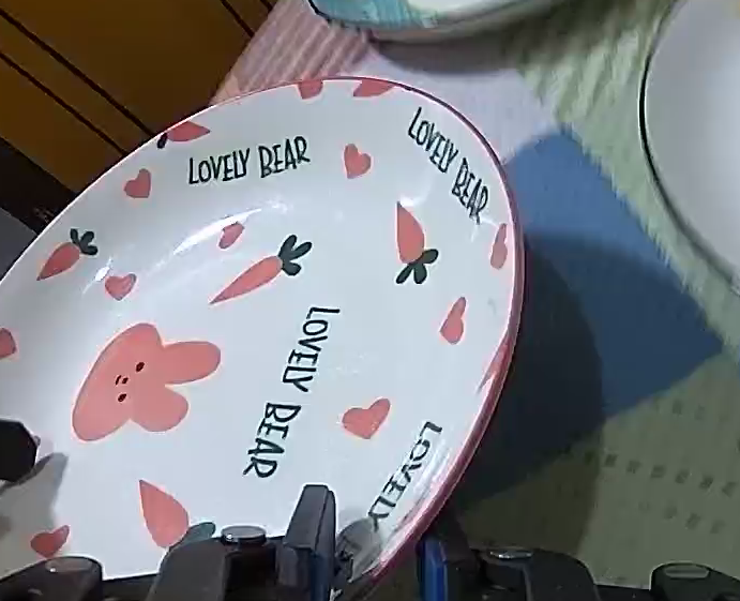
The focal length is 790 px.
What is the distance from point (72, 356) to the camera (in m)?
0.235

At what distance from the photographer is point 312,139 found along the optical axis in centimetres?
22.2

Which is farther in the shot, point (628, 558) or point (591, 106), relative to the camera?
point (591, 106)

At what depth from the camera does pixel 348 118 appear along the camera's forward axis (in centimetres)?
21.4

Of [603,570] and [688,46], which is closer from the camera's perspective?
[603,570]

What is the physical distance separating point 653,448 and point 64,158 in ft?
1.639

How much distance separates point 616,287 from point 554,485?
0.217 ft

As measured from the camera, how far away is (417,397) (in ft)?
0.547

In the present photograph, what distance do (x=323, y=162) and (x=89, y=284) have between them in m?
0.087

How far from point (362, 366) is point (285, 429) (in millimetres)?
23

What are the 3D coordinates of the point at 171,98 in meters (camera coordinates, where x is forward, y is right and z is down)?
(0.641, -0.165, -0.170)

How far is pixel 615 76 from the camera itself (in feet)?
0.958

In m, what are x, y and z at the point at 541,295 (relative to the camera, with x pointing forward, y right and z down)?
(0.252, 0.055, -0.002)

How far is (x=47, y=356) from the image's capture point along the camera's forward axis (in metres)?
0.234

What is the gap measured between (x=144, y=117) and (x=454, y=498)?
496 mm

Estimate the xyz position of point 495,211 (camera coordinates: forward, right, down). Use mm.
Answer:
(164, 26, -18)

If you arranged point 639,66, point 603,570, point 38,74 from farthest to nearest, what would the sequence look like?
point 38,74
point 639,66
point 603,570

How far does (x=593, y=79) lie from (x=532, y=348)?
0.122m

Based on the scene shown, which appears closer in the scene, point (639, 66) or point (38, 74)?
point (639, 66)

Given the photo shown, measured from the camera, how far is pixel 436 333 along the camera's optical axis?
172mm

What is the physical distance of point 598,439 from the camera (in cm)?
21.3

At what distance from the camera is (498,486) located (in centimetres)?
22.1

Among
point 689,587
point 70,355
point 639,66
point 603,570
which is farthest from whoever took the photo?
point 639,66
